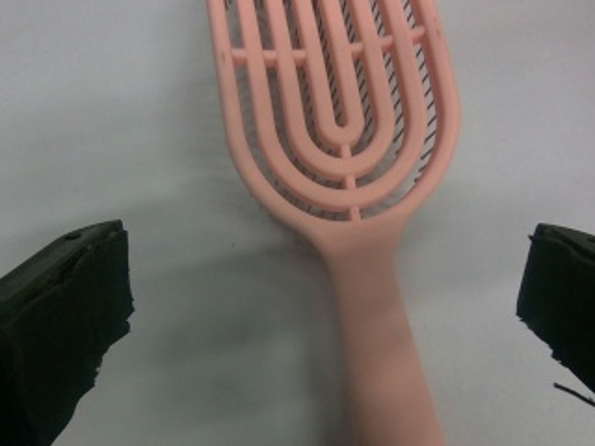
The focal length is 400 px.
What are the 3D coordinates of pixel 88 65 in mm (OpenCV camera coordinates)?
(-83, -62, 156)

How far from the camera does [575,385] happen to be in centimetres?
14.4

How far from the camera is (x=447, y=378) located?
0.14 meters

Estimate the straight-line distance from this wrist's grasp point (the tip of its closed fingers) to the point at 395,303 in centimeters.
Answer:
3.0

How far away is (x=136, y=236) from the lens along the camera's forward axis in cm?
14.5

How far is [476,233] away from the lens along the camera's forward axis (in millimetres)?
151

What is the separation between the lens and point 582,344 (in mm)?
71

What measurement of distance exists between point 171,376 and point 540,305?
0.11 meters

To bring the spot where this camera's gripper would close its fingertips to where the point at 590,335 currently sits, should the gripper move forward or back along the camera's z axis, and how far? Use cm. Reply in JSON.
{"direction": "back", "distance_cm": 4.3}

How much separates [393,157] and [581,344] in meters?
0.10

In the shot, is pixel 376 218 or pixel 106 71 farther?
pixel 106 71

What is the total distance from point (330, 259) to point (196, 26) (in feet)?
0.36

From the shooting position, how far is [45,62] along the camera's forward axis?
15.5 centimetres

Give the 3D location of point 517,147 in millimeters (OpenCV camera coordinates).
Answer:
(86, -29, 158)

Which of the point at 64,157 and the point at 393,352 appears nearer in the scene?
the point at 393,352

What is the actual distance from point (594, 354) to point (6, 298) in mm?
95

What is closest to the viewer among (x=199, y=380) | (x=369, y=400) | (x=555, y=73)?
(x=369, y=400)

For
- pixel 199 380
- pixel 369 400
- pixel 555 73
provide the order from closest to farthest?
pixel 369 400 → pixel 199 380 → pixel 555 73

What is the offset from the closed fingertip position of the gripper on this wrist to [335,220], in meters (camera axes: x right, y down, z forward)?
(0.005, -0.008, 0.020)

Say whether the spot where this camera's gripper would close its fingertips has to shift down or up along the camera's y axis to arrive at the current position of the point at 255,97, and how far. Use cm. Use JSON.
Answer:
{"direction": "up", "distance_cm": 4.5}

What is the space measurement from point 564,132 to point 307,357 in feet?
0.43

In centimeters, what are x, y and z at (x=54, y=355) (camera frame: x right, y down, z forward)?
(-4.0, 2.2, 6.5)

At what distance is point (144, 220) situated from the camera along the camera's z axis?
0.15m

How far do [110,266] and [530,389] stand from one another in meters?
0.14

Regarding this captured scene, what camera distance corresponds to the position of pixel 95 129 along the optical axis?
0.496 ft

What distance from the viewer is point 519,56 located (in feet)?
0.54

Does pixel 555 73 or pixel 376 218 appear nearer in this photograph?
pixel 376 218
